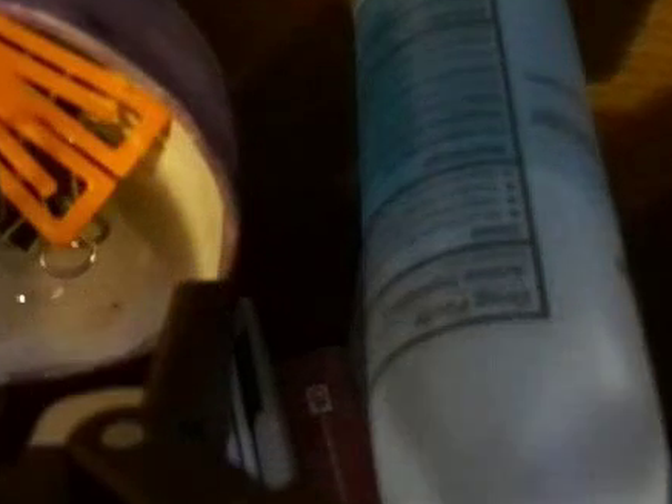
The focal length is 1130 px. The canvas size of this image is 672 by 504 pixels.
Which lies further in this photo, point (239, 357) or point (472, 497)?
point (239, 357)

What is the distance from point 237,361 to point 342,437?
3.5 cm

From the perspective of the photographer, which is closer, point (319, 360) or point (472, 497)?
point (472, 497)

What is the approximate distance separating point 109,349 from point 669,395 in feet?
0.60

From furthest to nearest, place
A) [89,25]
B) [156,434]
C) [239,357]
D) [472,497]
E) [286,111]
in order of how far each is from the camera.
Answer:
1. [239,357]
2. [286,111]
3. [89,25]
4. [472,497]
5. [156,434]

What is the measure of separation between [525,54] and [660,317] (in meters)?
0.15

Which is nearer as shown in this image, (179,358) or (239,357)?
(179,358)

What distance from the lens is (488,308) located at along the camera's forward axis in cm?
15.3

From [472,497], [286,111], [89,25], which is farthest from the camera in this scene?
[286,111]

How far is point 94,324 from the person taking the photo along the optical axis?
9.23 inches

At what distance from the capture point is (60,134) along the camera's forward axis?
202 mm

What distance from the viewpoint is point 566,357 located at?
0.486 feet

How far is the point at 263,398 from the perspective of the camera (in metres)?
0.28

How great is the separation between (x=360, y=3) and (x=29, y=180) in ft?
0.23

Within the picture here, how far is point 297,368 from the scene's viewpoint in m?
0.30

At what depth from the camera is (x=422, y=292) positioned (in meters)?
0.16

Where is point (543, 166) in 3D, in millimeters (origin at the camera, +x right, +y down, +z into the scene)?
(31, -13, 168)

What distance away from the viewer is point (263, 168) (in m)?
0.26

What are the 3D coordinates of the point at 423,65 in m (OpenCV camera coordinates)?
(0.014, -0.031, 0.183)

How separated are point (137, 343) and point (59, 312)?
0.060 feet

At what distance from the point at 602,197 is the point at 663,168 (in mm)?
95

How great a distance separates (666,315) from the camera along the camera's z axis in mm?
310

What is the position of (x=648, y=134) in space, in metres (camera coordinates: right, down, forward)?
(0.070, -0.026, 0.251)
